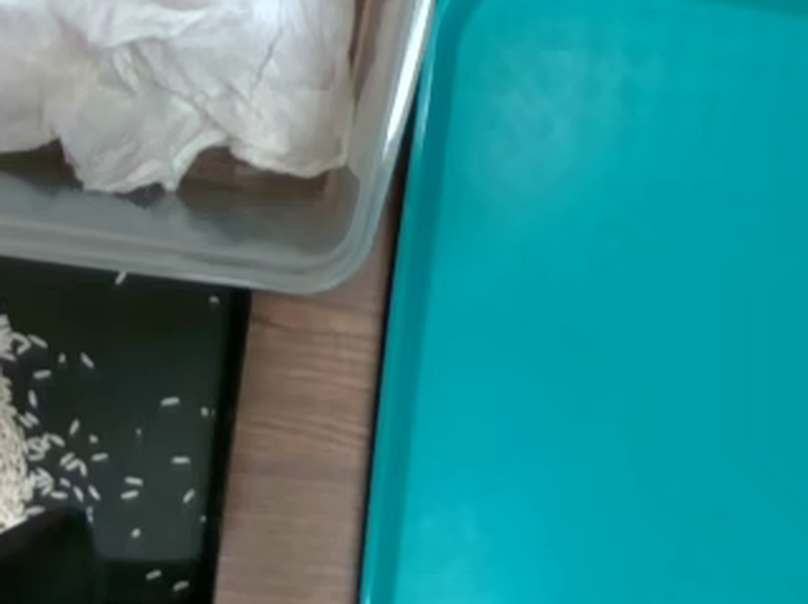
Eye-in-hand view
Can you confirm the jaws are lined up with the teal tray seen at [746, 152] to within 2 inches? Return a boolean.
false
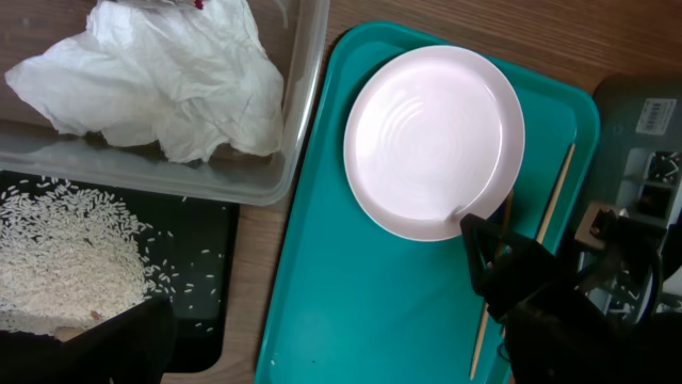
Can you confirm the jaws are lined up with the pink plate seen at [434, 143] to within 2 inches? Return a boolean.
false
